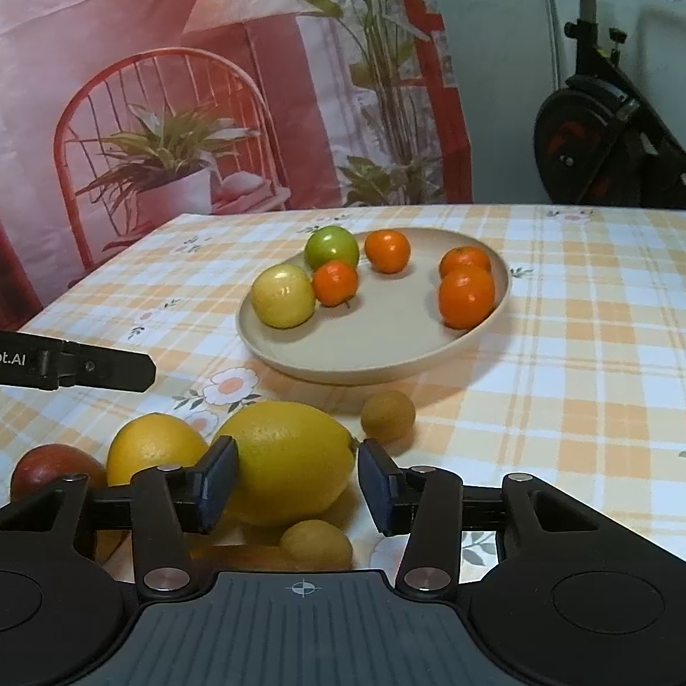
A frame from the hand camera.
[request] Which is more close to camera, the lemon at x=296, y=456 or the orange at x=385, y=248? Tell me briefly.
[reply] The lemon is nearer the lens.
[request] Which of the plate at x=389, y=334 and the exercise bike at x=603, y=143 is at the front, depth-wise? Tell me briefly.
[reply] That's the plate.
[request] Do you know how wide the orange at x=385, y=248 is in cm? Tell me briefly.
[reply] Best guess: 3.7 centimeters.
